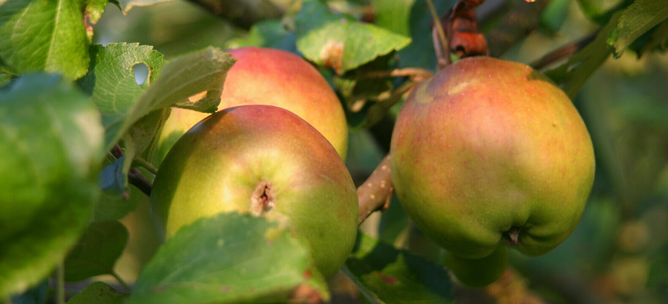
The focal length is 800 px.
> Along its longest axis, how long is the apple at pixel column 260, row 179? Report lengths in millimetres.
63 millimetres
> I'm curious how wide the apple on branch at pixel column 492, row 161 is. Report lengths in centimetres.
7.4 centimetres
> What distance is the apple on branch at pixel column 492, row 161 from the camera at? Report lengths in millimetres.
291 millimetres
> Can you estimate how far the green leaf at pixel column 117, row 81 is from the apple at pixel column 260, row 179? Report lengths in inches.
2.7 inches
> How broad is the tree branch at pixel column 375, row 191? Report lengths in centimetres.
1.4 centimetres
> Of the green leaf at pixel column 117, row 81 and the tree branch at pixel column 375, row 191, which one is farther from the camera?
The tree branch
